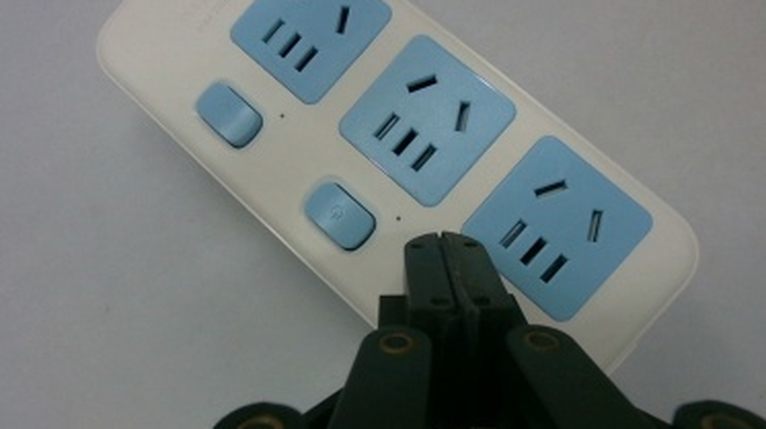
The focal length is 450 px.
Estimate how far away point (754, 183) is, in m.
0.134
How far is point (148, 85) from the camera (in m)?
0.125
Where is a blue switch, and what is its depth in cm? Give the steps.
Pixel: (226, 111)
Endpoints: (214, 130), (243, 101)
Span in the image = sqrt((243 - 214)^2 + (130 - 101)^2) = 41 px
Real span ≈ 1.1 cm
Depth = focal length * real span / span in the image = 450 * 1.1 / 41 = 12.1 cm
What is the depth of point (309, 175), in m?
0.117
